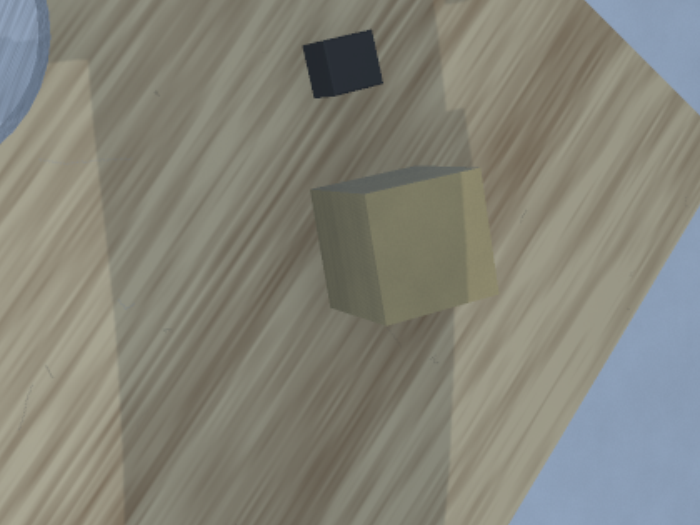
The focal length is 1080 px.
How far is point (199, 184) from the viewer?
1.184 ft

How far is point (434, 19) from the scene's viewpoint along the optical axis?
1.290 feet

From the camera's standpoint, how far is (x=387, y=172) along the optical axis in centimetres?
39.0

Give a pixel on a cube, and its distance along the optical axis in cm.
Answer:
(342, 64), 35.9 cm

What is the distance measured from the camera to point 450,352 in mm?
410

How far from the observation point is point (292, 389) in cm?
38.3

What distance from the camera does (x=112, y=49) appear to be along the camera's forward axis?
344 mm

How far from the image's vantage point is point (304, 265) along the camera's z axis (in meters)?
0.380
